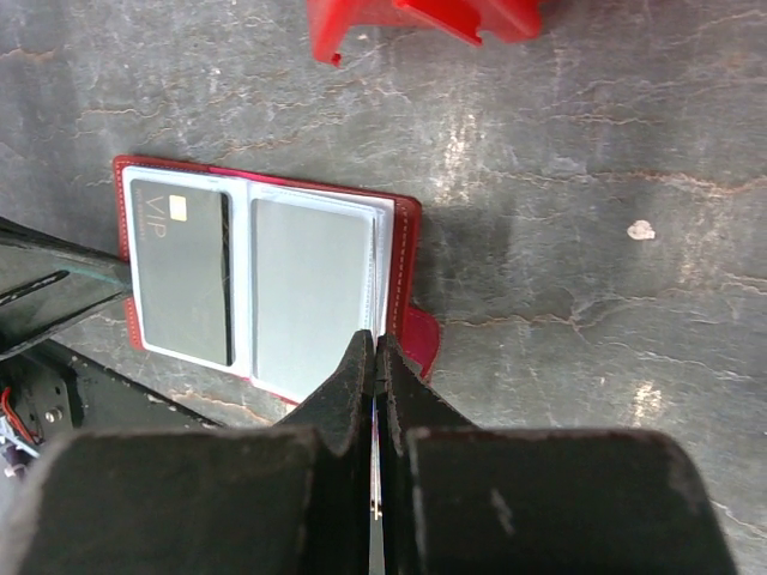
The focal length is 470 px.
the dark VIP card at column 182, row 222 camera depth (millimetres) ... 213
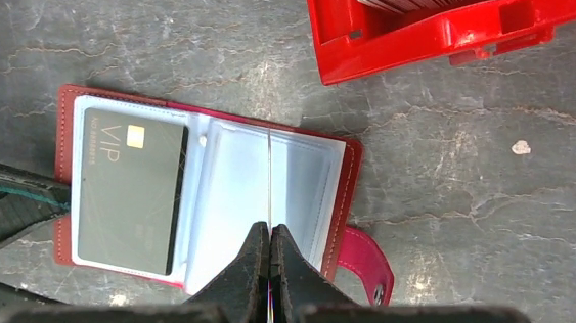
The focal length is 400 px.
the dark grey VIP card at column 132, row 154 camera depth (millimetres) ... 208
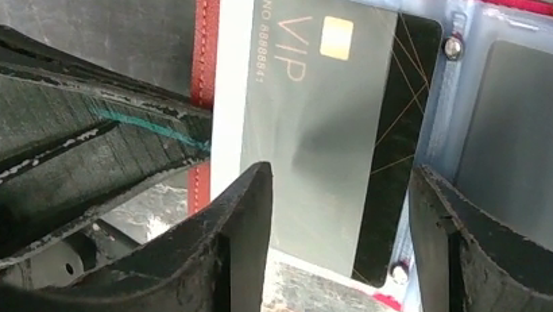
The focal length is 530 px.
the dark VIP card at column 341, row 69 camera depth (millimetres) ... 146
